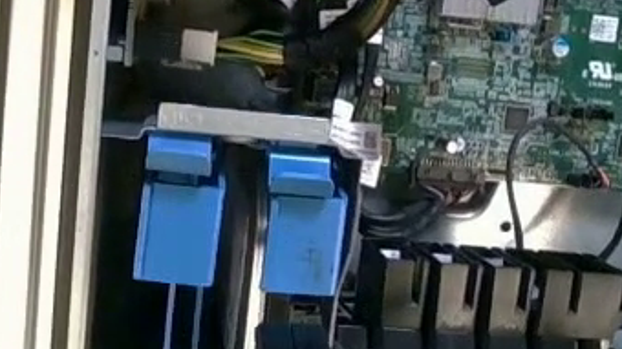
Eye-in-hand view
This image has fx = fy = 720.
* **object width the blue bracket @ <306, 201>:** 0.8 inches
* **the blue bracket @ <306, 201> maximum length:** 1.5 inches
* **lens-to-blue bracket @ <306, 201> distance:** 7.4 inches
